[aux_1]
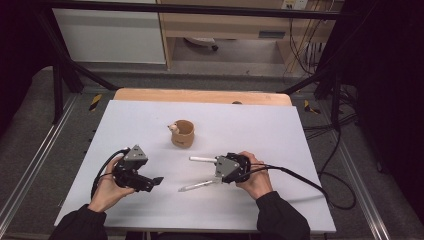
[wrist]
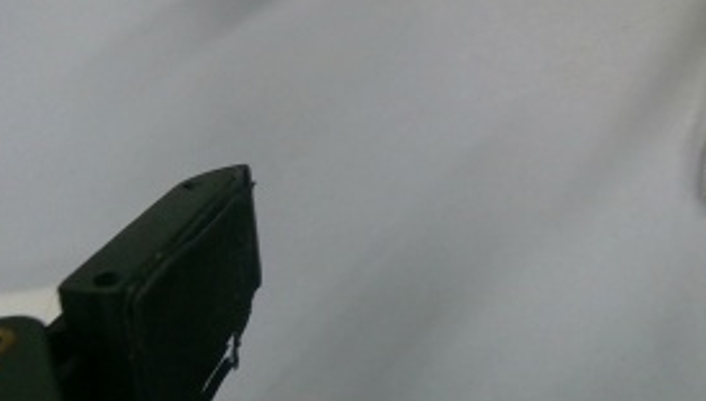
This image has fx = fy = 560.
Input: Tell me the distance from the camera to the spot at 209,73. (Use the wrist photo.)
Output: 193 mm
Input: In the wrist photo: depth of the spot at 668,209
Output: 161 mm
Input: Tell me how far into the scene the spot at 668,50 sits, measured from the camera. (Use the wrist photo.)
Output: 180 mm
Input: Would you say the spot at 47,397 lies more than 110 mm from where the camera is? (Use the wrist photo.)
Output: No
